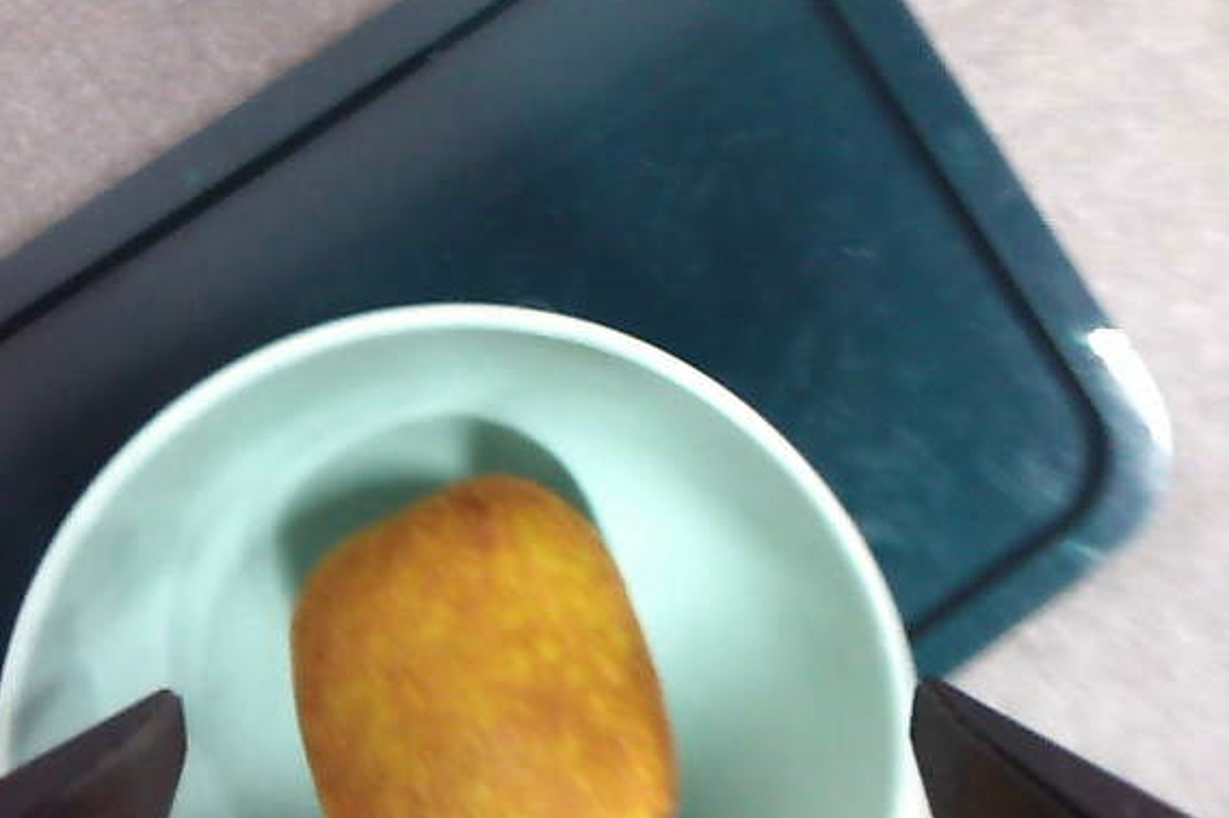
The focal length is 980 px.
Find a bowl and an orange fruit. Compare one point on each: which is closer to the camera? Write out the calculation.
Bowl: at (169, 576), depth: about 16.6 cm
Orange fruit: at (485, 732), depth: about 14.1 cm
Compare the depths: 14.1 < 16.6
Closer: orange fruit
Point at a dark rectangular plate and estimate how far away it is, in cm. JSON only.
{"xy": [721, 159], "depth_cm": 19.2}
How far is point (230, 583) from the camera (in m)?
0.179
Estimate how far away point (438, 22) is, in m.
0.187
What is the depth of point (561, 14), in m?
0.190
